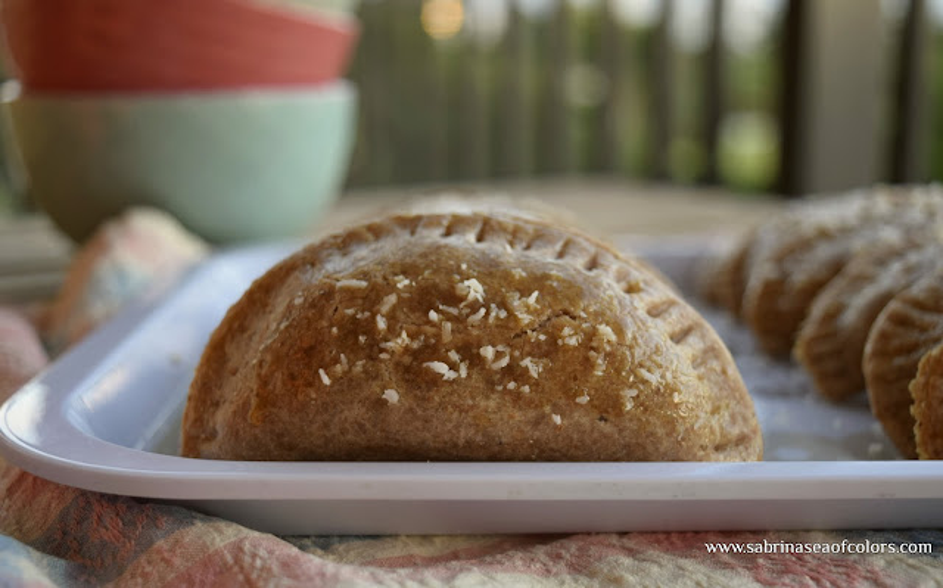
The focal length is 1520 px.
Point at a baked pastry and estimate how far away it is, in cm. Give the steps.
Location: (466, 354)
Edges: (205, 350), (735, 367)
Span in pixels = sqrt((735 - 205)**2 + (367 - 350)**2) = 530 px
True span ~ 11.0 cm
Depth = focal length * true span / span in pixels = 1520 * 11.0 / 530 = 31.5 cm
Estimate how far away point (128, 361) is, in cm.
36.3
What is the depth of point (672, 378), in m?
0.315
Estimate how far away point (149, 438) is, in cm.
34.9
